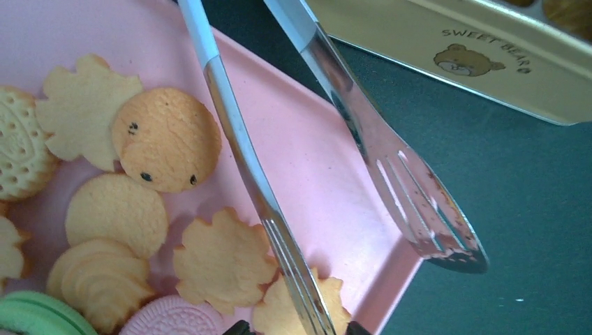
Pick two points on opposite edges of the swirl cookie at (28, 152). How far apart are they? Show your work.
True span: about 4.1 cm
Opposite edges: (28, 93), (28, 196)
Apparent span = 196 - 93 = 103 px
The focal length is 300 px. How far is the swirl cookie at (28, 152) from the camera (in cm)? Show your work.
Depth = focal length * true span / apparent span = 300 * 4.1 / 103 = 11.9 cm
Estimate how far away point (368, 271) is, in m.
0.149
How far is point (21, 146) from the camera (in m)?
0.118
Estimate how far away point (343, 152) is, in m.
0.145
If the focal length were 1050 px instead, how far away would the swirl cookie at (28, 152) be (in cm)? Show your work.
Depth = focal length * true span / apparent span = 1050 * 4.1 / 103 = 41.8 cm
